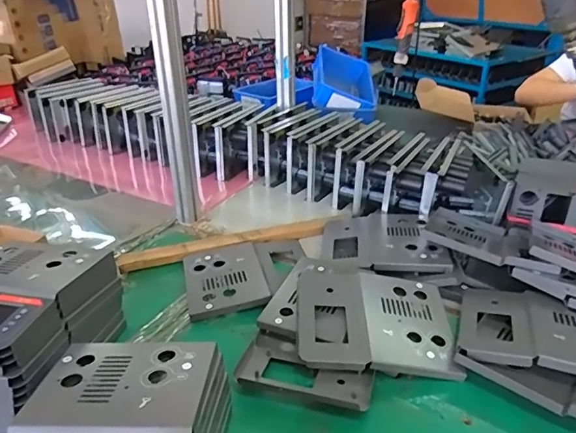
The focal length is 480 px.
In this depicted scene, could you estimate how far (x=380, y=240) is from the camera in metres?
0.92

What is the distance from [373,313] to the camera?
704 mm

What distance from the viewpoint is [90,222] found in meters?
1.29

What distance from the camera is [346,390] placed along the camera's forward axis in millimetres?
619

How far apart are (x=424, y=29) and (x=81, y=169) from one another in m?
1.93

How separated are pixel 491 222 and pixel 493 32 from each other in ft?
6.48

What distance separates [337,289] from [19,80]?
159.1 centimetres

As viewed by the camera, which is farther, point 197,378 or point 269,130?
point 269,130

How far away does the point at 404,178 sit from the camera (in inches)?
38.89

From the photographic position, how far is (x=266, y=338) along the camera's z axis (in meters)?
0.74

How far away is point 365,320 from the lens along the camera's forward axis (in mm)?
690

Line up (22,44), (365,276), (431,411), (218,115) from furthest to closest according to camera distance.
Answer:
(22,44)
(218,115)
(365,276)
(431,411)

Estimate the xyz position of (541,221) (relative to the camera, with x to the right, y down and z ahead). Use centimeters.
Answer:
(47.1, 0.9, 88.9)

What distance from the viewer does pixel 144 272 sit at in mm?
892

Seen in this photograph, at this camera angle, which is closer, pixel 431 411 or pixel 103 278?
pixel 431 411

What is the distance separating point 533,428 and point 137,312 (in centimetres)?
59.7

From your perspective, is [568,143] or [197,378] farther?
[568,143]

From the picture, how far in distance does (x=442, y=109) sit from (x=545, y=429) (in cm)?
110.5

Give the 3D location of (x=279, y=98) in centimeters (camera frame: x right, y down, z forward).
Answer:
(-2.2, -32.5, 131.6)

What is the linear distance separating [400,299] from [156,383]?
0.40m

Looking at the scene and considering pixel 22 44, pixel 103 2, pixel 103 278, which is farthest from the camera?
pixel 103 2

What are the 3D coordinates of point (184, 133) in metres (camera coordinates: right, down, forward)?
(-0.217, -0.173, 0.998)

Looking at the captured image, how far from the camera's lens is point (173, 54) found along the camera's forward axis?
911mm
